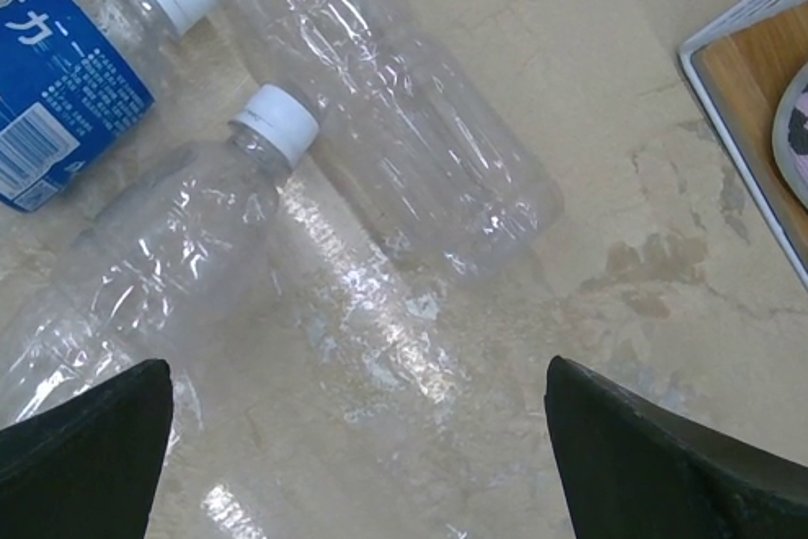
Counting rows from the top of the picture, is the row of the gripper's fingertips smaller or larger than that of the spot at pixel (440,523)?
smaller
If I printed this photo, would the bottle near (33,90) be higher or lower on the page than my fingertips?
higher
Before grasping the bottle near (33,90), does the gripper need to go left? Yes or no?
yes
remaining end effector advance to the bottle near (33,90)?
0.115 m
